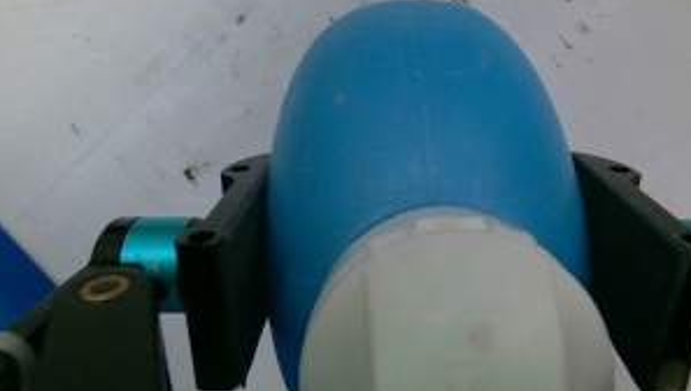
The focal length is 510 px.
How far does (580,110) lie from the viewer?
229 mm

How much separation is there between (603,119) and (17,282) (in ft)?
0.916

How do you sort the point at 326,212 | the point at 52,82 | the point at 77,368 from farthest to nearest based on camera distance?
the point at 52,82, the point at 326,212, the point at 77,368

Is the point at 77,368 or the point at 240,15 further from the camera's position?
the point at 240,15

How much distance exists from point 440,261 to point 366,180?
2.5cm

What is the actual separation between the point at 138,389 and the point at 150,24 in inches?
8.57

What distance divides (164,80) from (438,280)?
21.4 cm

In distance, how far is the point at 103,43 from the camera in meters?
0.239

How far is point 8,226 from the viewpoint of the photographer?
0.253m

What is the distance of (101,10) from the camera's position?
0.238 m

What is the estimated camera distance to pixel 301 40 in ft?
0.765

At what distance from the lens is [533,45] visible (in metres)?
0.226

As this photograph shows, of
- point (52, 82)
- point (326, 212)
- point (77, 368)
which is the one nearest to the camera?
point (77, 368)

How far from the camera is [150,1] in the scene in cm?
23.6

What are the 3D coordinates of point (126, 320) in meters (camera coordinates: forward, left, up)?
(0.066, 0.027, -0.016)

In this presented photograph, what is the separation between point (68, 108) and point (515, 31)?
0.695 feet

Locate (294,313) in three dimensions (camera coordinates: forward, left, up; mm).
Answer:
(86, 8, -20)

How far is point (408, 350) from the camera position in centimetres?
5.5

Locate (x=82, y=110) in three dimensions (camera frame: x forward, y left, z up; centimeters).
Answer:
(24.4, 12.3, 4.0)

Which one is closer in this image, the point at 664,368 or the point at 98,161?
the point at 664,368

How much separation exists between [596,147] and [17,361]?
0.763ft

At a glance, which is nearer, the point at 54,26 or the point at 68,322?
the point at 68,322

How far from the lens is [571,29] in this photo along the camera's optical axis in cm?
22.4
